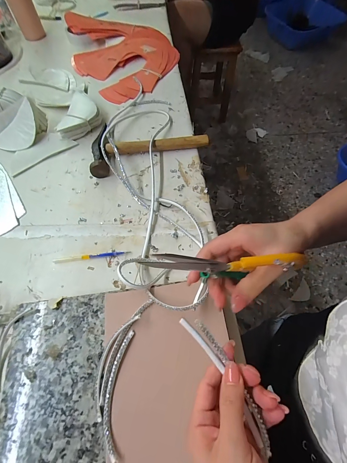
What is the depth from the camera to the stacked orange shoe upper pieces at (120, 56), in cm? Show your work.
Edge pixels: (71, 58), (179, 58)
Real size across the view: about 29.2 cm
Size in pixels = 179 - 71 = 108 px
Focal length: about 230 px
Depth = focal length * real size / size in pixels = 230 * 29.2 / 108 = 62.2 cm
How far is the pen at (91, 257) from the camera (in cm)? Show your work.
Edge pixels: (53, 261), (128, 252)
Real size across the view: about 12.3 cm
Size in pixels = sqrt((128 - 53)^2 + (261 - 252)^2) = 76 px
Depth = focal length * real size / size in pixels = 230 * 12.3 / 76 = 37.2 cm
